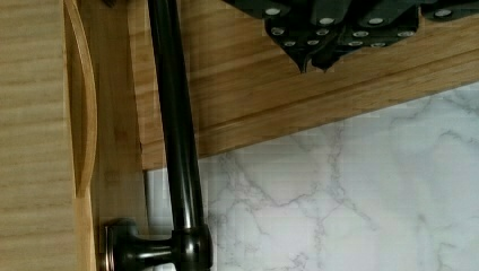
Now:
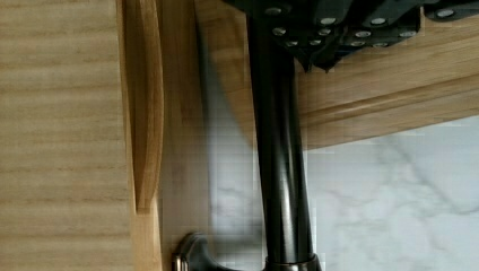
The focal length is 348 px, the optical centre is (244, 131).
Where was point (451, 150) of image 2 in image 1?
[271, 160]
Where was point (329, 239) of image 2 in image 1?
hidden
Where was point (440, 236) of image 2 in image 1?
[265, 223]
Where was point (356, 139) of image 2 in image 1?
[204, 156]
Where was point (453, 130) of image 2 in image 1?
[272, 145]
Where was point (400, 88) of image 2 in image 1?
[232, 117]
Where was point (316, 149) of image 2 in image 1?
hidden
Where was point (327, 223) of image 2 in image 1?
hidden
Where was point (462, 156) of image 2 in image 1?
[279, 164]
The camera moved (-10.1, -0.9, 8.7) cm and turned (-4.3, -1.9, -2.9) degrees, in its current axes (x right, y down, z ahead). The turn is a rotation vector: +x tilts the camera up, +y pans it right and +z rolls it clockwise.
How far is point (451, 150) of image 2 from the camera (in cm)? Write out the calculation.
Match in image 1: (271, 160)
Lens distortion: small
Without the rotation = (271, 160) rotated by (4.3, 1.9, 2.9) degrees = (282, 135)
Parallax in x = 282 − 451 = -169 px
Pixels from centre = 282 − 244 = 38 px
Depth = (focal length × move right − pixels from centre × move ahead) ÷ parallax = (348 × (-10.1) − 38 × 8.7) ÷ (-169) = (-3514.8 − 330.6) ÷ (-169) = -3845.4 ÷ (-169) = 22.8 cm
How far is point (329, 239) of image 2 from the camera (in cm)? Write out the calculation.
Match in image 1: hidden, so can't triangulate
Depth by eye ≈ 23.5 cm
